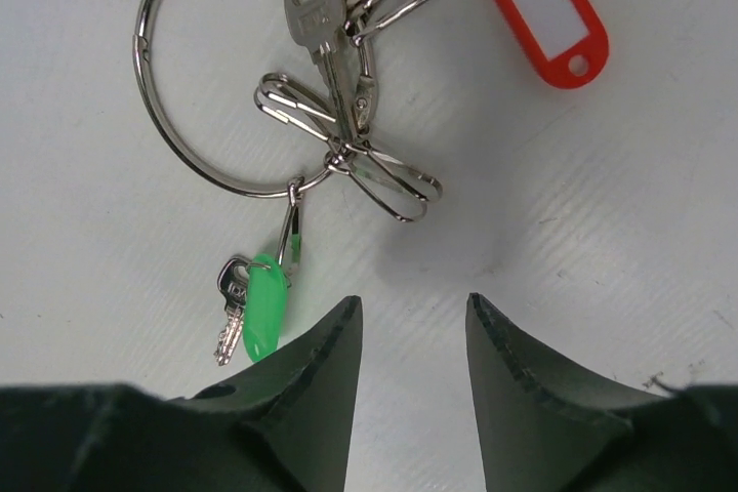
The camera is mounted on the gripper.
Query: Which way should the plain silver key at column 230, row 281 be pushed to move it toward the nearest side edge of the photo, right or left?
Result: Left.
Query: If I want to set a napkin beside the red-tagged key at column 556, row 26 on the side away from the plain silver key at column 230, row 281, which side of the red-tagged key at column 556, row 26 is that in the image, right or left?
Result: Right.
